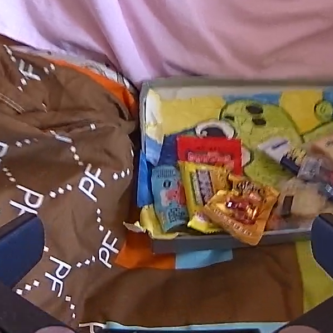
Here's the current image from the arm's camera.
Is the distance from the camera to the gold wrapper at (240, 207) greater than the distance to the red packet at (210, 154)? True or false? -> False.
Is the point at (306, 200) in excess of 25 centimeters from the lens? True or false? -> True.
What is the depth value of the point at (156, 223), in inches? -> 16.4 inches from the camera.
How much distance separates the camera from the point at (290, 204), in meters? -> Maybe 0.405 meters.
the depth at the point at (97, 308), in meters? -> The depth is 0.371 meters.
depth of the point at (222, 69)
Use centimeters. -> Maybe 56.0 centimeters.
